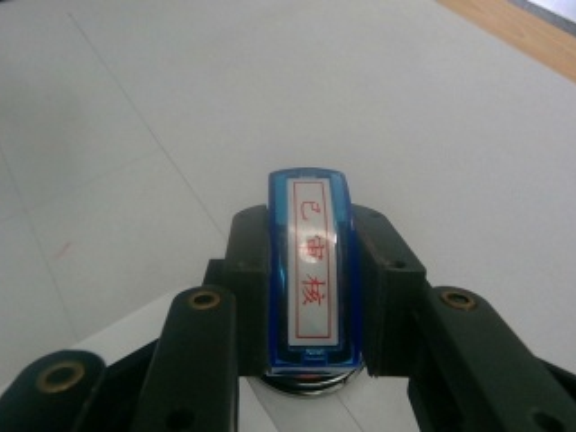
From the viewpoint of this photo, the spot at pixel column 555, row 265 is 22.7 cm away.
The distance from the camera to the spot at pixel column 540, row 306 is 21.2 cm.
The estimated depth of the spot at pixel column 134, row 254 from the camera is 21.8 cm.
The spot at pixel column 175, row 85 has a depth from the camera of 29.7 cm.
